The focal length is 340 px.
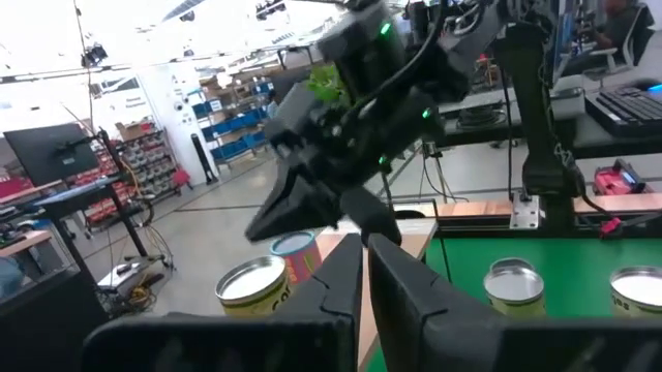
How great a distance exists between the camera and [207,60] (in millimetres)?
5165

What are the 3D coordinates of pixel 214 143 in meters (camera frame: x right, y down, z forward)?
(-1.968, -0.758, 5.521)

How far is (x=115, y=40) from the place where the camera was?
4671 mm

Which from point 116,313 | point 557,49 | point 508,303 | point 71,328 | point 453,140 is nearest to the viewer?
point 508,303

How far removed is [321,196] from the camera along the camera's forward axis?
282 millimetres

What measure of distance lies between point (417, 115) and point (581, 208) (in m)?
0.55

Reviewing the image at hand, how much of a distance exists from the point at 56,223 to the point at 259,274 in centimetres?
309.7

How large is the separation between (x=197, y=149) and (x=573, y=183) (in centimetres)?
555.8

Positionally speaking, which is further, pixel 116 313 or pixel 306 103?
pixel 116 313

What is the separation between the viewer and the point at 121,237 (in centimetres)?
375.3

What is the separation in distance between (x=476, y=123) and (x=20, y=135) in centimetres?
287.9

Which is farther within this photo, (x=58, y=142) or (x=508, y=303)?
(x=58, y=142)

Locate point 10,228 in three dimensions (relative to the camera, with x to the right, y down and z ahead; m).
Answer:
(-2.279, 0.282, 2.342)

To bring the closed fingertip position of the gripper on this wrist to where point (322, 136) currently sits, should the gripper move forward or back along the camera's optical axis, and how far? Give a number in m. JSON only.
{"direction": "forward", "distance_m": 0.161}

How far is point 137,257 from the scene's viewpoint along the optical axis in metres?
3.15

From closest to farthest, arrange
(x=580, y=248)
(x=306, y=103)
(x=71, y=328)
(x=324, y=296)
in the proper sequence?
(x=324, y=296) → (x=306, y=103) → (x=580, y=248) → (x=71, y=328)

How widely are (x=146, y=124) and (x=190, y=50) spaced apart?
4.362 ft

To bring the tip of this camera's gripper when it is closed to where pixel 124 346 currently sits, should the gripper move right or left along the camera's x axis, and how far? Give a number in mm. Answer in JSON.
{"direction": "left", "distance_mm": 33}

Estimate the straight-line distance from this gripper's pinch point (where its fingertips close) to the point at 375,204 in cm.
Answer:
13.8

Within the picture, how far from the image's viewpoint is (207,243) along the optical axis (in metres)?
3.38

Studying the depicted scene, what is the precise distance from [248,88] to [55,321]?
4.25m

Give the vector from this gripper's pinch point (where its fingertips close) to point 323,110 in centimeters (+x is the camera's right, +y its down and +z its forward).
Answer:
(-1.8, -7.9, 14.4)

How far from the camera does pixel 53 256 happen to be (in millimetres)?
2324

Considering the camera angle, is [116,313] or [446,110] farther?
[116,313]

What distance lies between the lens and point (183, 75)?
5.17m

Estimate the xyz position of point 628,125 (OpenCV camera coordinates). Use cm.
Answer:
(71.6, -15.5, 80.7)

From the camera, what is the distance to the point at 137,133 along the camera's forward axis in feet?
16.61
